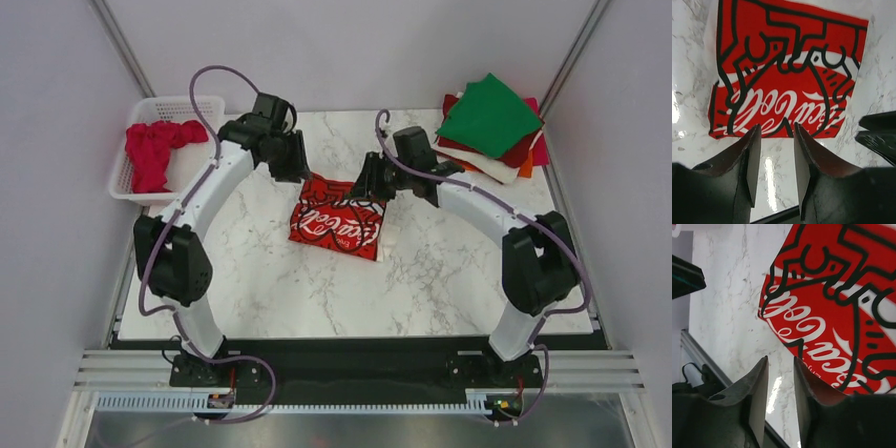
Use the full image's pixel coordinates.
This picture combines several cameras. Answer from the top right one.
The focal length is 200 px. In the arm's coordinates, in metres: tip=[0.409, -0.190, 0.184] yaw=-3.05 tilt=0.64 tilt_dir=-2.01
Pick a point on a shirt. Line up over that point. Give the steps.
Shirt: at (786, 86)
Spot straight below the gripper: (744, 89)
Error right in the image ≈ 0.064 m
Error up in the image ≈ -0.007 m
Image right, in the arm's axes = (cos(yaw), sin(yaw)) = (cos(-3.05), sin(-3.05)) = (-0.996, -0.091)
Image up, in the arm's axes = (-sin(yaw), cos(yaw)) = (0.091, -0.996)
Move = error right · image right + error up · image up = 0.064 · (-0.996, -0.091) + (-0.007) · (0.091, -0.996) = (-0.064, 0.001) m
Goal = tip + move = (0.409, -0.190) + (-0.064, 0.001) = (0.345, -0.189) m
Distance to move = √((-0.064)² + 0.001²) = 0.064 m
Lined up before the move (within 0.02 m)? 0.064 ≥ 0.02, so no
